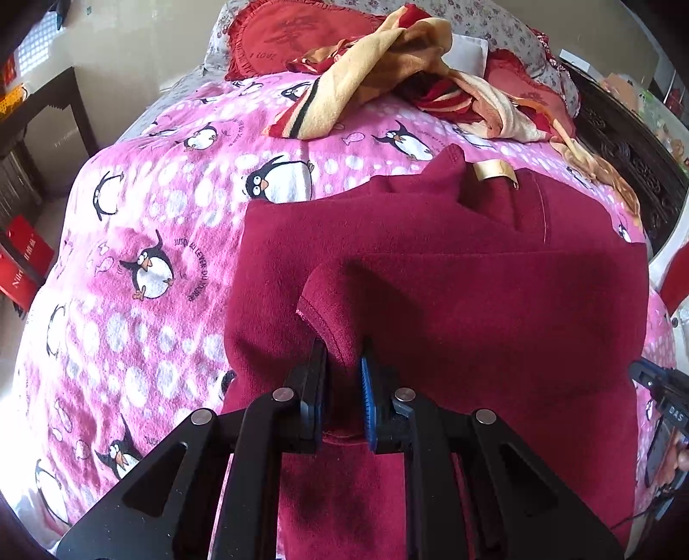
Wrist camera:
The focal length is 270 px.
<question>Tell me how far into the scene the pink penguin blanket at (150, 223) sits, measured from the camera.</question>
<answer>Its depth is about 6.5 in.</answer>
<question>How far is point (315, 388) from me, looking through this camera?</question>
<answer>Looks like 3.2 in.</answer>
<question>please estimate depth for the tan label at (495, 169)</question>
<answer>The camera is 6.8 in from the tan label at (495, 169).</answer>
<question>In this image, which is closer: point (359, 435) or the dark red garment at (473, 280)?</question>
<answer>Pretty sure it's point (359, 435).</answer>
